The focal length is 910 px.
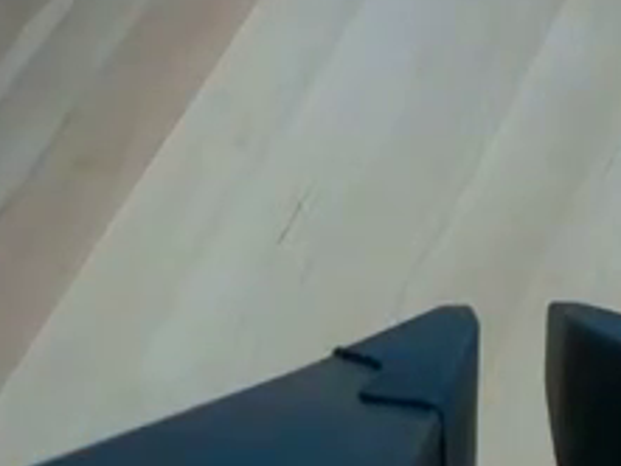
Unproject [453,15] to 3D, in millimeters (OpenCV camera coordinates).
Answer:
(76, -115, 472)

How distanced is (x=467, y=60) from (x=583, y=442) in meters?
0.40

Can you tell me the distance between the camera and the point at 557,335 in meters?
0.10

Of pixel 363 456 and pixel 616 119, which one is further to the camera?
pixel 616 119

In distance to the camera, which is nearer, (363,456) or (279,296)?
(363,456)

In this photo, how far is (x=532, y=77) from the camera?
46.1 cm

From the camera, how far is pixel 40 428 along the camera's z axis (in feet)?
1.39

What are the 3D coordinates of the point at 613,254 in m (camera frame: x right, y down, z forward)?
(0.149, 0.010, 0.434)

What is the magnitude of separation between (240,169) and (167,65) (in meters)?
0.07

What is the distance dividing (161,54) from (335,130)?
0.10 metres

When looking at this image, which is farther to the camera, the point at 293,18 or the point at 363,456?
the point at 293,18

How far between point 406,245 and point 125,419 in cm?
15.1

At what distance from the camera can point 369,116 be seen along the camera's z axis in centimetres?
45.8

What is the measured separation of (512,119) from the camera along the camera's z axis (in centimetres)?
45.5

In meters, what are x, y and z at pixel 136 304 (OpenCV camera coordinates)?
(-0.079, 0.033, 0.436)

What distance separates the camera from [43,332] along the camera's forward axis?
1.424 ft

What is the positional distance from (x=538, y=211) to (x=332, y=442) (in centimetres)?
40.0

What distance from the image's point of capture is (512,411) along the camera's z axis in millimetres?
416

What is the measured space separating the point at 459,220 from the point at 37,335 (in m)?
0.20

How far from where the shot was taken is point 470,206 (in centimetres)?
44.3

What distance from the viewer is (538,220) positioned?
0.44 meters
